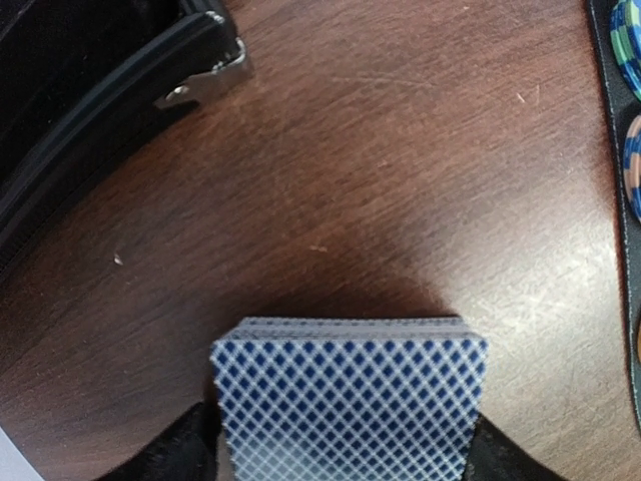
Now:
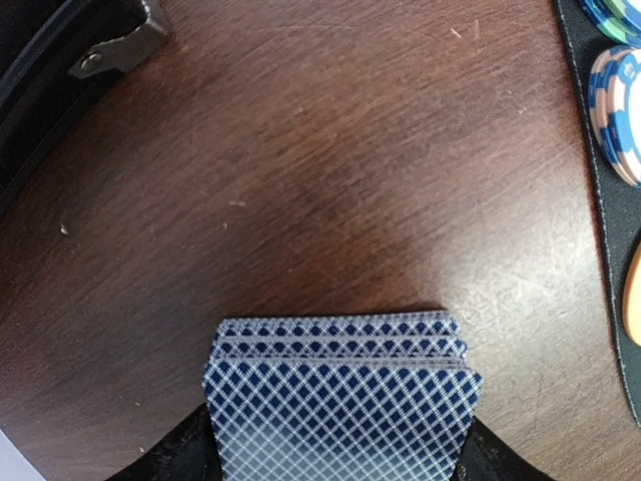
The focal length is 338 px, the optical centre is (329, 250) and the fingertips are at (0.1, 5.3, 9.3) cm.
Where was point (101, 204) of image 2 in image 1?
[166, 239]
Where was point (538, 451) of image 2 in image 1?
[558, 468]
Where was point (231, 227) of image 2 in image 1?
[311, 271]
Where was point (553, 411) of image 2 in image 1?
[574, 432]
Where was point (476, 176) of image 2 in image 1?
[530, 230]
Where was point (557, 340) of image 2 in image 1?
[582, 369]
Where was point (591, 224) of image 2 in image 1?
[617, 270]
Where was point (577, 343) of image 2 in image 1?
[598, 371]
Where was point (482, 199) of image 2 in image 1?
[533, 250]
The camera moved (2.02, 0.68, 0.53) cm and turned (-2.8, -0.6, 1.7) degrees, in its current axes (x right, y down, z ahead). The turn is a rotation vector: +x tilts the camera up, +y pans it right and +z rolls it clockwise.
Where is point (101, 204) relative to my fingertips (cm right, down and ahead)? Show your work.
In image 1: (166, 239)
Lens distortion: too large to triangulate
Depth ≈ 7.9 cm
Right of the camera ≈ -6.3 cm
Down from the camera ≈ -1.3 cm
Offset = (right, down, depth) - fingertips = (-6.3, -1.3, 7.9) - (0.1, 5.3, 9.3) = (-6.4, -6.6, -1.4) cm
Between the fingers? no
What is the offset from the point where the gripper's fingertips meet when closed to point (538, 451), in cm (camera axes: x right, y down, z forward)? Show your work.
In image 1: (558, 468)
Lens distortion: too large to triangulate
Depth ≈ 9.9 cm
Right of the camera ≈ 8.2 cm
Down from the camera ≈ 7.9 cm
Offset = (right, down, depth) - fingertips = (8.2, 7.9, 9.9) - (0.1, 5.3, 9.3) = (8.1, 2.6, 0.6) cm
Between the fingers? no
